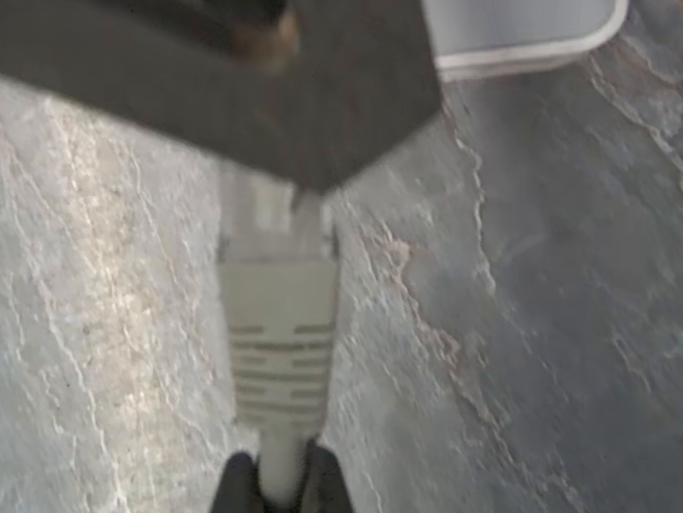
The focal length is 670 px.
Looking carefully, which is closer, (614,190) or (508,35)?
(508,35)

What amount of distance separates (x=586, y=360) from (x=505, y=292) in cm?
2.3

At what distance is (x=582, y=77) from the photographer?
0.539 ft

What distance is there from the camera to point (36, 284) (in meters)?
0.177

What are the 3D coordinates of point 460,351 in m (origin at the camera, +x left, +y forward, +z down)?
(-0.028, 0.172, 0.019)

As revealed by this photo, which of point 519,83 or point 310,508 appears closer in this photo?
point 310,508

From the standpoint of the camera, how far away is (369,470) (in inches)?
6.94

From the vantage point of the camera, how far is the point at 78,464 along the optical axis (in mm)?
181

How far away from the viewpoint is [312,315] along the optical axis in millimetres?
80

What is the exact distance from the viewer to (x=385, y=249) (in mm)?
171

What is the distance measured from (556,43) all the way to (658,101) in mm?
37

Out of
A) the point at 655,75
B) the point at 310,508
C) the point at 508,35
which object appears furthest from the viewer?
the point at 655,75

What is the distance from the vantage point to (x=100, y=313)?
0.177 metres

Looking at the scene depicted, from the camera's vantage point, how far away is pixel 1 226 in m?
0.176

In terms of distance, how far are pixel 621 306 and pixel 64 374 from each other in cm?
13.9

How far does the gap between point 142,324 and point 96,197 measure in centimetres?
3.3

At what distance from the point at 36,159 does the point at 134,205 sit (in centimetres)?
3.0

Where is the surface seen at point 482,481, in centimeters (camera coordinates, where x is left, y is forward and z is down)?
(-3.2, 17.5, 4.7)

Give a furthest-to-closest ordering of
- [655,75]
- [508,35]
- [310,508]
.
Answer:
[655,75], [508,35], [310,508]

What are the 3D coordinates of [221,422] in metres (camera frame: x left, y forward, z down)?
(0.031, 0.178, 0.037)

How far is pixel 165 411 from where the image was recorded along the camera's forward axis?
17.8 cm
